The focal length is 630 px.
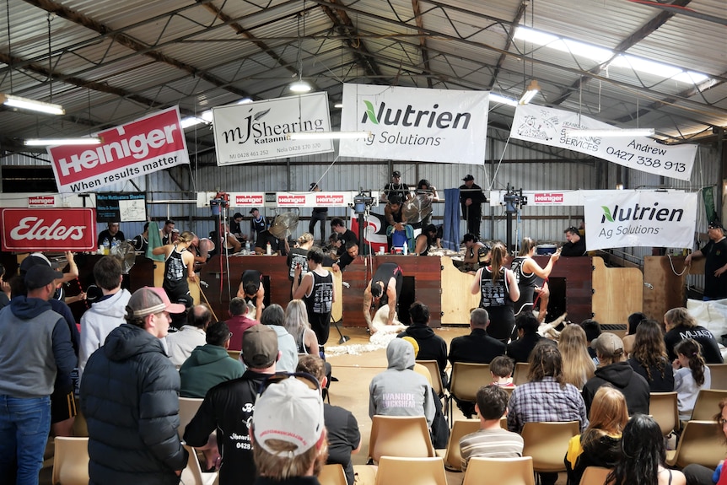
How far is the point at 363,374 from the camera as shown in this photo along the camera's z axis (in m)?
7.89

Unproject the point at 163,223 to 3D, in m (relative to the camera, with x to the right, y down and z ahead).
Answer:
(-6.78, -0.63, 21.34)

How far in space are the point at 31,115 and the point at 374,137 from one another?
27.5 ft

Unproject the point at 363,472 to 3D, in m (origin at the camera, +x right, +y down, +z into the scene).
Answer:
(0.00, 1.36, 3.73)

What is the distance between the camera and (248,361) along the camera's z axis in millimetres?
2617

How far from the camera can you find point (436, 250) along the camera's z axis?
11297 mm

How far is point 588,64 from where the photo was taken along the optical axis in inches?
444

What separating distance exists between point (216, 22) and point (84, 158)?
12.3 ft

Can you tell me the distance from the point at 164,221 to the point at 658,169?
52.0 feet

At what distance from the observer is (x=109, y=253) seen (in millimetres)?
10922

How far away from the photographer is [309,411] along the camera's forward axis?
182cm

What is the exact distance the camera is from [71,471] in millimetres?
3586

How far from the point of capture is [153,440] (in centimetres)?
256

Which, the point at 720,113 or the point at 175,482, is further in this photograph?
the point at 720,113

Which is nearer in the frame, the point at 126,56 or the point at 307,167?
the point at 126,56

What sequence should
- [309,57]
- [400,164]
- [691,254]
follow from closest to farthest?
[691,254], [309,57], [400,164]

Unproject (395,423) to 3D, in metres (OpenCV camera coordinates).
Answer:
(0.20, 1.12, 3.91)

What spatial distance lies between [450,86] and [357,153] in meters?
9.66

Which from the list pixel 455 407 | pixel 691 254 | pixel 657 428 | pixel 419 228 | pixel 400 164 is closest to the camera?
pixel 657 428

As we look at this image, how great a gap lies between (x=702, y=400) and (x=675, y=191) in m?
6.49

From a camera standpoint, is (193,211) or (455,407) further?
(193,211)

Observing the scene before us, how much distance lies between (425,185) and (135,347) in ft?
29.5

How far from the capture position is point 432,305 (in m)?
10.6
